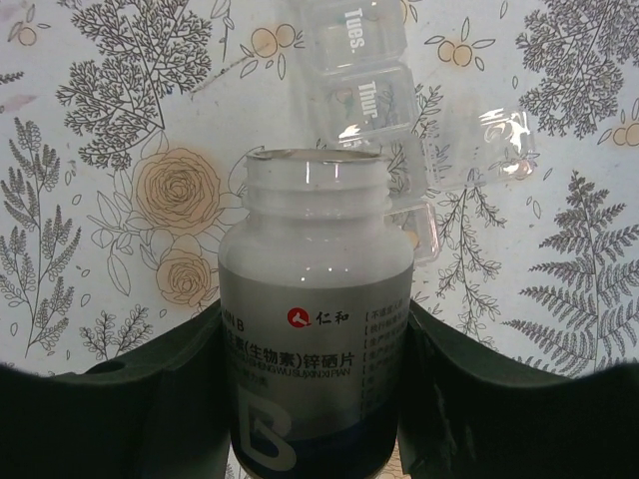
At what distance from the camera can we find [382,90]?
180 mm

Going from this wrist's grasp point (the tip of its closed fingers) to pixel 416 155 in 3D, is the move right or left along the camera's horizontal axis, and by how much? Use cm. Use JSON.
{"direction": "right", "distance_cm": 4.7}

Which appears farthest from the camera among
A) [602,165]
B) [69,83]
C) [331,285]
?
[602,165]

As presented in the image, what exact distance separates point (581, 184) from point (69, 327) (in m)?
0.26

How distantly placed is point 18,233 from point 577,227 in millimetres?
269

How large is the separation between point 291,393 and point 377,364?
21 millimetres

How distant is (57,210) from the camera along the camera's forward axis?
179mm

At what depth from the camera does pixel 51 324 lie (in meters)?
0.19

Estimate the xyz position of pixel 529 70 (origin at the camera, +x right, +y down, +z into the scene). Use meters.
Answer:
(0.099, -0.082, 0.183)

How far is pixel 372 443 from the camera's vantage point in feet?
0.33

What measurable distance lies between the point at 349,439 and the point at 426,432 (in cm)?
1.9

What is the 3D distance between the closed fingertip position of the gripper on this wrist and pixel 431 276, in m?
0.07

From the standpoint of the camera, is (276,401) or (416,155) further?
(416,155)

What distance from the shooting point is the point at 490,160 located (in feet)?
0.62

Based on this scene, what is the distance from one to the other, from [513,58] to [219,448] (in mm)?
200

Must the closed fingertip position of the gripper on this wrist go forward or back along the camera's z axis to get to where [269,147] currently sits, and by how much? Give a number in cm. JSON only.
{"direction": "forward", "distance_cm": 3.1}

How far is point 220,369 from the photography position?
0.10 meters

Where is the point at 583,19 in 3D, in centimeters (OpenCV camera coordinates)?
(12.3, -10.5, 18.1)

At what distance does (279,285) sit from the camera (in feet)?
0.27

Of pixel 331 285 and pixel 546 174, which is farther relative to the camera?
pixel 546 174

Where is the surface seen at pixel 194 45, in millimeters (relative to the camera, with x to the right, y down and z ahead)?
(-56, -88, 172)

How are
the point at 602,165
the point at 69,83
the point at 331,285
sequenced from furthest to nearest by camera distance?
the point at 602,165 > the point at 69,83 > the point at 331,285

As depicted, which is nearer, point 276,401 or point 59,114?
point 276,401

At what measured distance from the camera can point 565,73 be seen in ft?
0.60

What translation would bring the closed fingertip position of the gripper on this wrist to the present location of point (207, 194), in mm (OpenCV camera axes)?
(-51, -42, 33)

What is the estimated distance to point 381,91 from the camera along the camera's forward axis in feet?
0.59

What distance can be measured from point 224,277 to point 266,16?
0.14 meters
